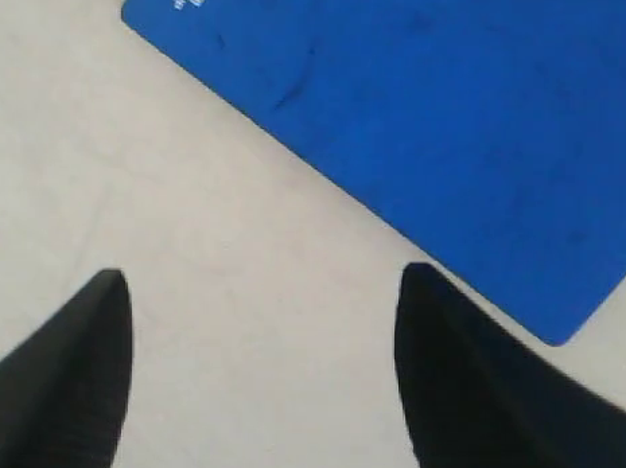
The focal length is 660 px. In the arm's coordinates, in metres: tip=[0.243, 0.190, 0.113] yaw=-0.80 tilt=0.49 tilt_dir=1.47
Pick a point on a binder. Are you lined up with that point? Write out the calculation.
Binder: pixel (454, 45)
Spot straight below the gripper: (364, 234)
Offset right in the picture ≈ 0.029 m
Offset up in the picture ≈ 0.065 m
Picture right, in the arm's axes = (cos(yaw), sin(yaw)) = (cos(-0.80), sin(-0.80)) = (0.697, -0.717)
Picture up, in the arm's axes = (-sin(yaw), cos(yaw)) = (0.717, 0.697)
Move = offset right × picture right + offset up × picture up = 0.029 × (0.697, -0.717) + 0.065 × (0.717, 0.697) = (0.067, 0.025) m
New position = tip + move = (0.243, 0.190) + (0.067, 0.025) = (0.310, 0.215) m
Length of the move = √(0.067² + 0.025²) = 0.072 m
Lined up (within 0.02 m)? 0.072 ≥ 0.02, so no
